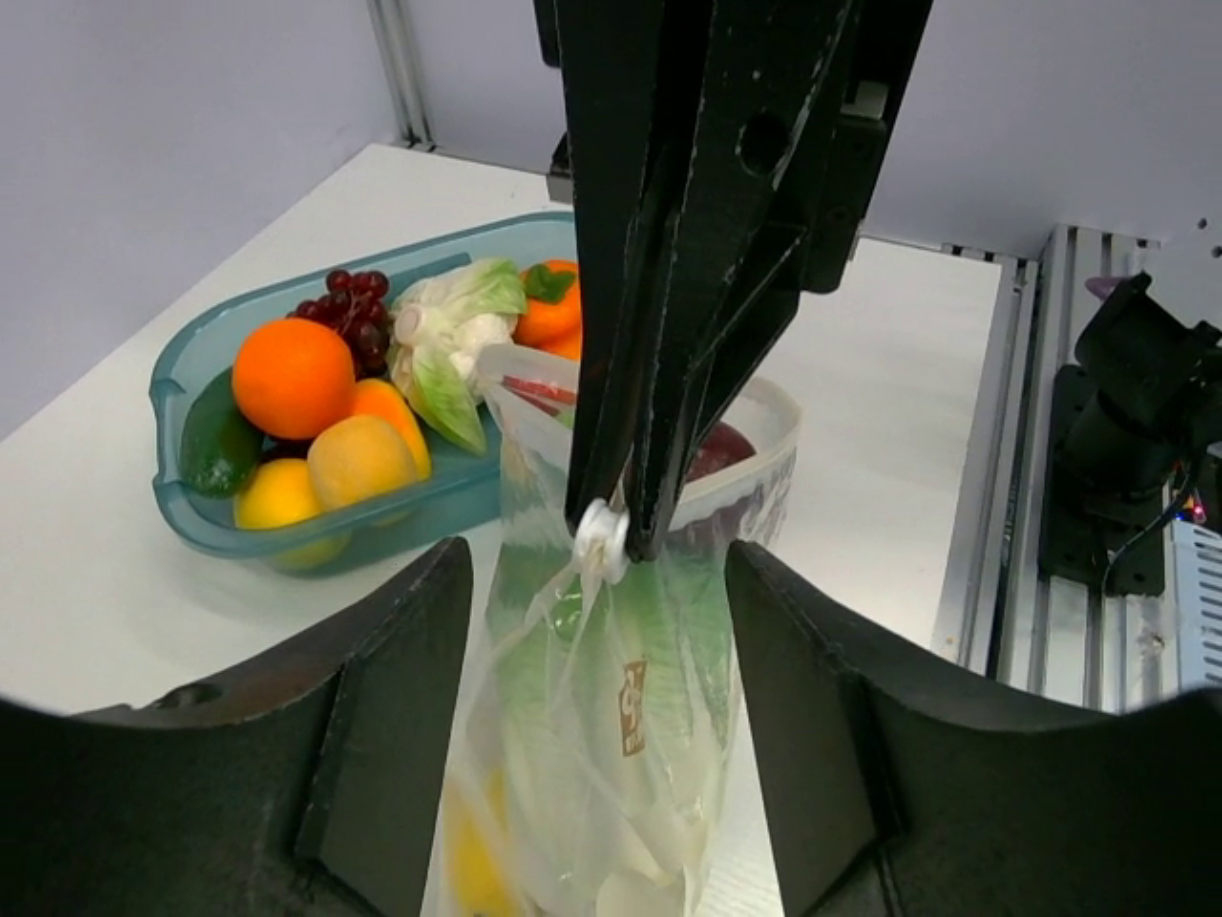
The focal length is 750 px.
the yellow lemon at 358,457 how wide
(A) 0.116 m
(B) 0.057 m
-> B
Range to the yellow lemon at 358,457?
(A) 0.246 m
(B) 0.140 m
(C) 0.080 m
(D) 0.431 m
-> D
